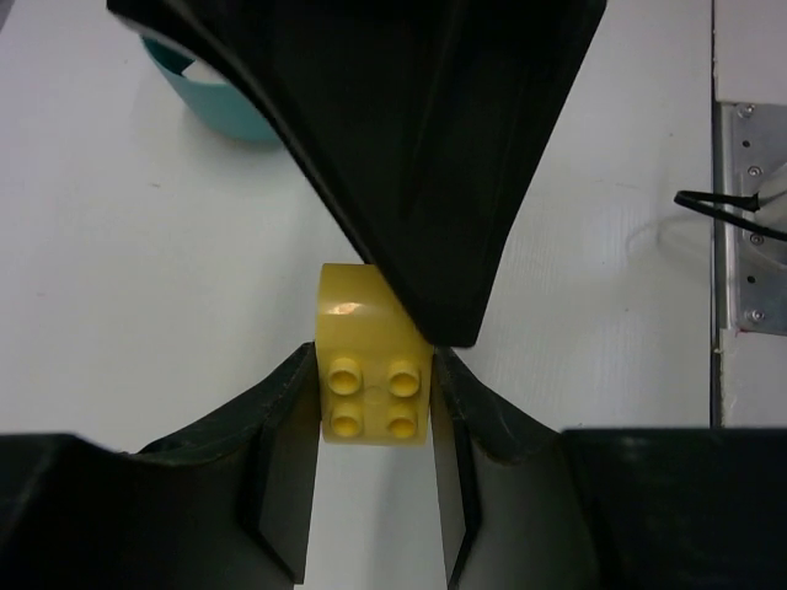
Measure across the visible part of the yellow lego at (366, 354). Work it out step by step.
True size ≈ 3.1 cm
Edges: (317, 352), (432, 357)
Apparent size = sqrt((432 - 317)^2 + (357 - 352)^2) = 115 px
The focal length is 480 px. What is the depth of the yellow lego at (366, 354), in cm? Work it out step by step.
Distance = focal length * true size / apparent size = 480 * 3.1 / 115 = 12.9 cm
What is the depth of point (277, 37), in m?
0.083
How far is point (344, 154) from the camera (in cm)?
9.2
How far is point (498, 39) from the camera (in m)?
0.092
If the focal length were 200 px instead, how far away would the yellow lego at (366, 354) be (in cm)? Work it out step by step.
Distance = focal length * true size / apparent size = 200 * 3.1 / 115 = 5.4 cm
